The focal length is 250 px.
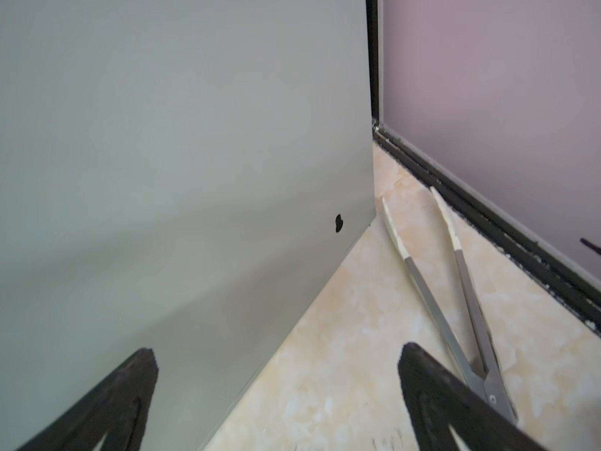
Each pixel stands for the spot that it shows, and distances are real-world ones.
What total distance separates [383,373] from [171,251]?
223mm

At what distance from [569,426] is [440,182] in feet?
0.97

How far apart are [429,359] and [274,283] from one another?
159mm

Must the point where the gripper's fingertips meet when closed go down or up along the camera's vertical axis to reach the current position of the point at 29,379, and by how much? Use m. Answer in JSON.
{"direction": "down", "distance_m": 0.019}

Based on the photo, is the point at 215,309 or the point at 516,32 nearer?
the point at 215,309

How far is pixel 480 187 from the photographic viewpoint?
0.39 metres

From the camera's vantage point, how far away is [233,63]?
126mm

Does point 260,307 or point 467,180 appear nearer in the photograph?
point 260,307

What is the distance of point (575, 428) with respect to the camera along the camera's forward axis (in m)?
0.21

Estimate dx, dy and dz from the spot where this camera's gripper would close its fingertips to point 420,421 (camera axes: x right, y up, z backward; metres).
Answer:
(0.049, -0.014, 0.006)

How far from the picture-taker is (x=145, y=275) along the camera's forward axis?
5.13 inches

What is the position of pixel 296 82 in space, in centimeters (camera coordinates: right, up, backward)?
(-0.3, 8.8, -16.4)

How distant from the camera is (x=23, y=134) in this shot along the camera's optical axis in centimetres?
7.7

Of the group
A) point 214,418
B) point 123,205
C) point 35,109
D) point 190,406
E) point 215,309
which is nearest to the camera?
point 35,109

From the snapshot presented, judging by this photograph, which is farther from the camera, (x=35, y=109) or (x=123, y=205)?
(x=123, y=205)

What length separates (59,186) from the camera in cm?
9.0

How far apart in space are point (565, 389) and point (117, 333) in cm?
32.3

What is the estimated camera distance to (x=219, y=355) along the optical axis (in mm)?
208

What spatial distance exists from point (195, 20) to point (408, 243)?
0.990 feet

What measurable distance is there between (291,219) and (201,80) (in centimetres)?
12.2

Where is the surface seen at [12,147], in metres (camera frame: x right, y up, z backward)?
(-0.099, 0.025, -0.076)

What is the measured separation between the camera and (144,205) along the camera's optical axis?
0.12m

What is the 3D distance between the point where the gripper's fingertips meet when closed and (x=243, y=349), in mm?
155

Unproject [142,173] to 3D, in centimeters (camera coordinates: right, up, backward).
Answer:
(-7.5, 2.3, -11.1)

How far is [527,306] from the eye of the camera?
0.852 ft

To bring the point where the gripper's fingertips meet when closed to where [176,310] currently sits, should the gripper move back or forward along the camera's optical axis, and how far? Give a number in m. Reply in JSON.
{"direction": "forward", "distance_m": 0.059}

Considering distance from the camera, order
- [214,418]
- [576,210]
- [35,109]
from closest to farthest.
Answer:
[35,109], [214,418], [576,210]
